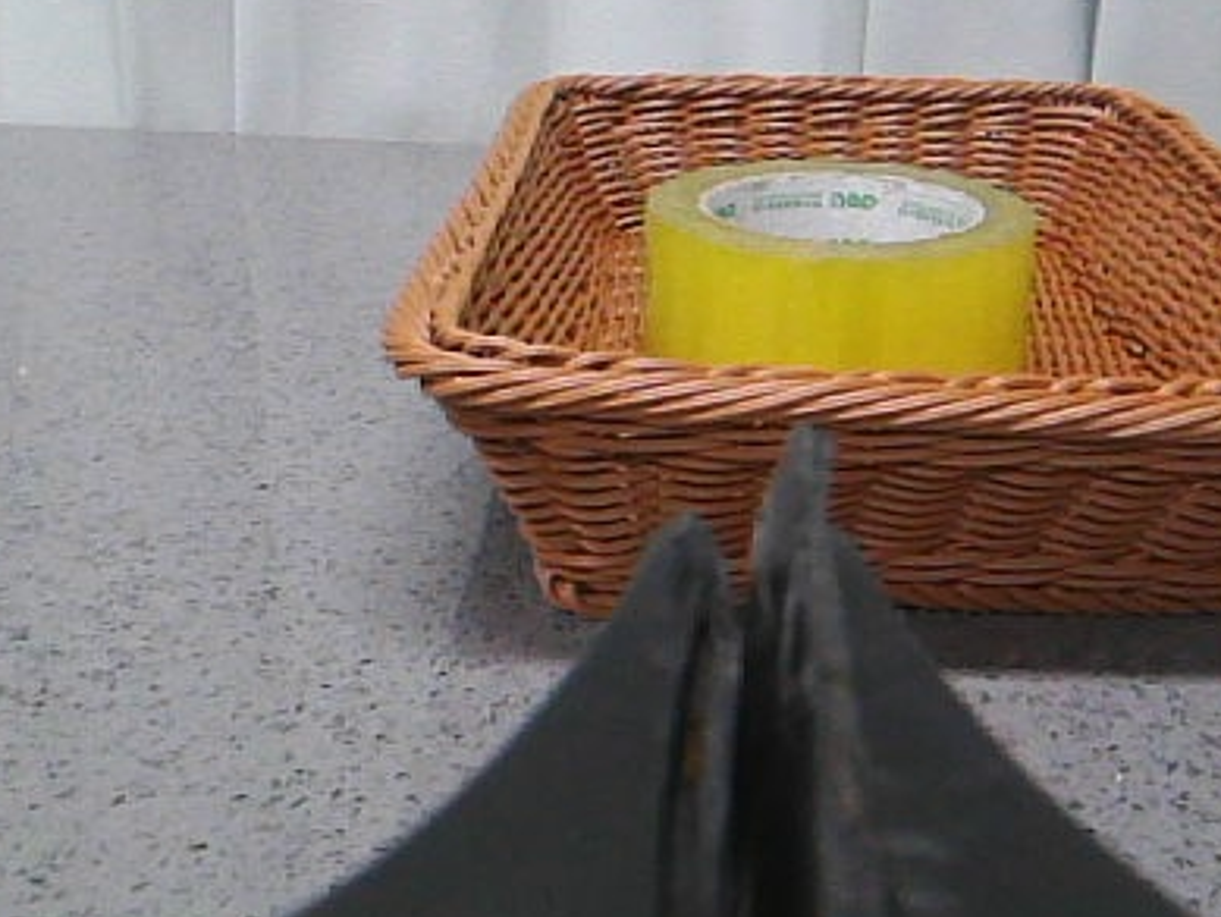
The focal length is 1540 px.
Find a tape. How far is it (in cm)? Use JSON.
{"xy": [779, 262], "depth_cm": 38.8}
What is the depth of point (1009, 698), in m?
0.31
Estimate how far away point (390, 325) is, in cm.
31.0
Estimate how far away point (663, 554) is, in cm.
11.0
